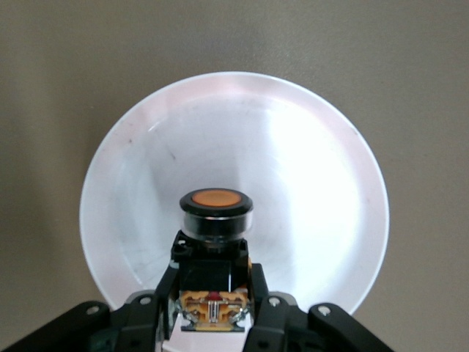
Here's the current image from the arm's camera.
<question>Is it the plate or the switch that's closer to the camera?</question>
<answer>The switch, by the look of it.</answer>
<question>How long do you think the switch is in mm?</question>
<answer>Probably 71 millimeters.</answer>
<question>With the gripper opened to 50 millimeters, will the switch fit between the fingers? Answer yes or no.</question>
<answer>yes</answer>
